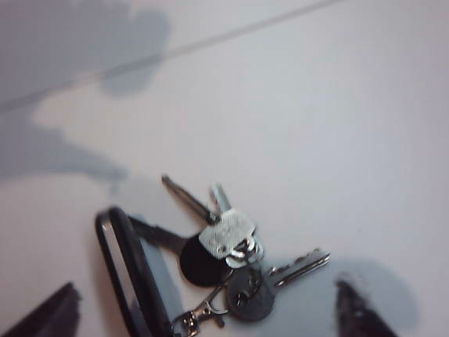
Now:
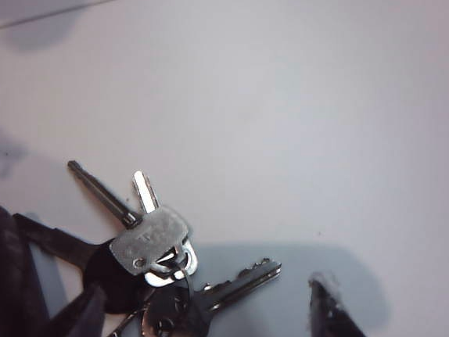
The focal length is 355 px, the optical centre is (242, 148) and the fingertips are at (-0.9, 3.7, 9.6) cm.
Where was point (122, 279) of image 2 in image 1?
[209, 262]
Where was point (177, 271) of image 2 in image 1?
[249, 256]
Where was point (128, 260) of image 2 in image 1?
[213, 248]
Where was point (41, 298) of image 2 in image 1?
[152, 278]
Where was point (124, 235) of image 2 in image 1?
[208, 230]
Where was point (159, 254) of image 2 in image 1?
[235, 244]
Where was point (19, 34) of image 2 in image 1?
[112, 84]
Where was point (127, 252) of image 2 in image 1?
[212, 242]
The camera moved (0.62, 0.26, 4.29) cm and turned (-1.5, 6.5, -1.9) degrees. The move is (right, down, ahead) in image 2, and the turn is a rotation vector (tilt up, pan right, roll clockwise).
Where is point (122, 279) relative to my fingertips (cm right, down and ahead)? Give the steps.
In image 1: (209, 262)
Lens distortion: small
Without the rotation = (209, 262) rotated by (1.5, -6.5, 1.9) degrees = (165, 252)
Shift in x = 165 − 122 = 43 px
Pixels from centre = 165 − 242 = -77 px
Depth = (focal length × move right − pixels from centre × move ahead) / shift = (355 × 0.62 − (-77) × 4.29) / 43 = (220.1 − (-330.33)) / 43 = 550.43 / 43 = 12.8 cm
Right of the camera = (x − centre x) × depth / focal length = (122 − 242) × 12.8 / 355 = -4.3 cm
Down from the camera = (y − centre y) × depth / focal length = (279 − 148) × 12.8 / 355 = 4.7 cm
Offset = (right, down, depth) − fingertips = (-4.3, 4.7, 12.8) − (-0.9, 3.7, 9.6) = (-3.4, 1.0, 3.2) cm
Would the fingertips close on that exact spot? no
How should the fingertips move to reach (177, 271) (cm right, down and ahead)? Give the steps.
In image 1: (249, 256)
Lens distortion: small
Without the rotation = (249, 256) rotated by (1.5, -6.5, 1.9) degrees = (205, 246)
Shift in x = 205 − 177 = 28 px
Pixels from centre = 205 − 242 = -37 px
Depth = (focal length × move right − pixels from centre × move ahead) / shift = (355 × 0.62 − (-37) × 4.29) / 28 = (220.1 − (-158.73)) / 28 = 378.83 / 28 = 13.5 cm
Right of the camera = (x − centre x) × depth / focal length = (177 − 242) × 13.5 / 355 = -2.5 cm
Down from the camera = (y − centre y) × depth / focal length = (271 − 148) × 13.5 / 355 = 4.7 cm
Offset = (right, down, depth) − fingertips = (-2.5, 4.7, 13.5) − (-0.9, 3.7, 9.6) = (-1.6, 1.0, 3.9) cm
Would the fingertips close on that exact spot? no
